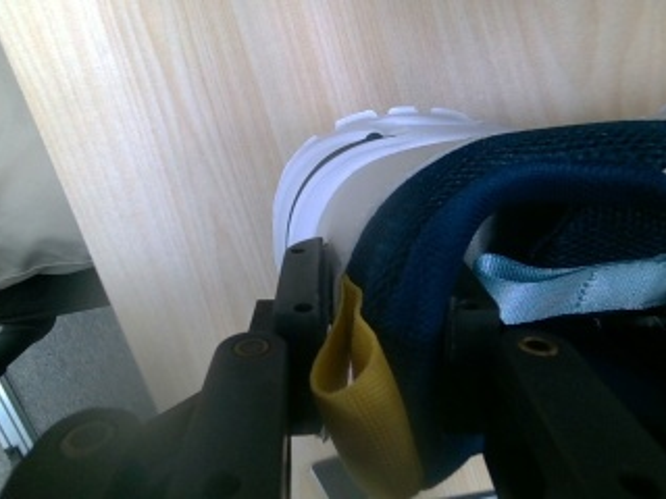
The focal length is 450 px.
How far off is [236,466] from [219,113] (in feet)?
0.59

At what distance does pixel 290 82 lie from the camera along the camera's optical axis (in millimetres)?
199

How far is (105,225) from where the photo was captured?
221 millimetres

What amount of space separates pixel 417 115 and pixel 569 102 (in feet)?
0.21

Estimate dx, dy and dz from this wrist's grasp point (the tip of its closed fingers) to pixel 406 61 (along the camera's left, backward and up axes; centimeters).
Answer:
(-2.4, -8.0, 8.7)

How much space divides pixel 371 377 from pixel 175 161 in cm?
17.2

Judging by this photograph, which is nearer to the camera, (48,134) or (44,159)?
(48,134)

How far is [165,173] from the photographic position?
0.696 feet

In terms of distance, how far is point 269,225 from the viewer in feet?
0.71

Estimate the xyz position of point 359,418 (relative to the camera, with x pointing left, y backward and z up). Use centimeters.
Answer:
(-0.4, -7.1, -2.7)

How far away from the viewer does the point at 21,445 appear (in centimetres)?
109.2

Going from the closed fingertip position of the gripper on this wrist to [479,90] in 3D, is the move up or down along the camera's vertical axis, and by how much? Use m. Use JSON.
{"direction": "up", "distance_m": 0.074}

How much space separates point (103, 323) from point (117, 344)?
5.7 centimetres

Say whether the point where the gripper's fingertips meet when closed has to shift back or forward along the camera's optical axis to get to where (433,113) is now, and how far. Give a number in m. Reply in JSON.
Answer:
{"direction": "forward", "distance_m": 0.082}

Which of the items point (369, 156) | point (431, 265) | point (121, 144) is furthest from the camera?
point (121, 144)

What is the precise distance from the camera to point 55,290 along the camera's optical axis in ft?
1.33

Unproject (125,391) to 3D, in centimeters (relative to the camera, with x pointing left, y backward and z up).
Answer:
(48.1, -103.9, -33.1)

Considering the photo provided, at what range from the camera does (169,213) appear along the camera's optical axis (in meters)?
0.22

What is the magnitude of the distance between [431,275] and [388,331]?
1.3 centimetres

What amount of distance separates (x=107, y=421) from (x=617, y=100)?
0.710ft

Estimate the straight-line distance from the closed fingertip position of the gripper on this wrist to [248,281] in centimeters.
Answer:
12.2

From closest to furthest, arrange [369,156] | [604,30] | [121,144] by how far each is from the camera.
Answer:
[369,156] < [604,30] < [121,144]

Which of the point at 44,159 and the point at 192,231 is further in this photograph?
the point at 44,159

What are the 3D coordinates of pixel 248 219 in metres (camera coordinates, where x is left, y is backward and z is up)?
(0.040, -0.215, 0.014)

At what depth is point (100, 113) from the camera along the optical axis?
8.14 inches

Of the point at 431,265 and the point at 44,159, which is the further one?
the point at 44,159

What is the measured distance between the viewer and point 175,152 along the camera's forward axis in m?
0.21
